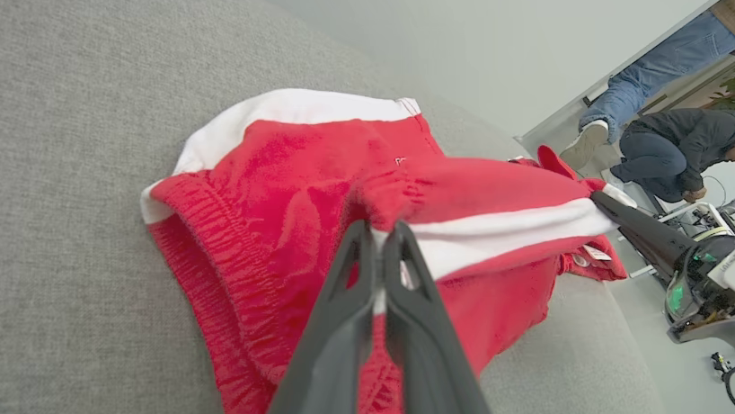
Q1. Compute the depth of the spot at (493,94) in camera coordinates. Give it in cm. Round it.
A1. About 98 cm.

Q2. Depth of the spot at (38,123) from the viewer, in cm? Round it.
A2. About 18 cm.

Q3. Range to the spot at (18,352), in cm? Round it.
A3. About 14 cm.

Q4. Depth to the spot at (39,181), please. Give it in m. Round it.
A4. About 0.17 m.

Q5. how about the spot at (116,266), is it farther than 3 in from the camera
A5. Yes.

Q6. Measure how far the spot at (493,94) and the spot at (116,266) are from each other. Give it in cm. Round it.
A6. About 94 cm.

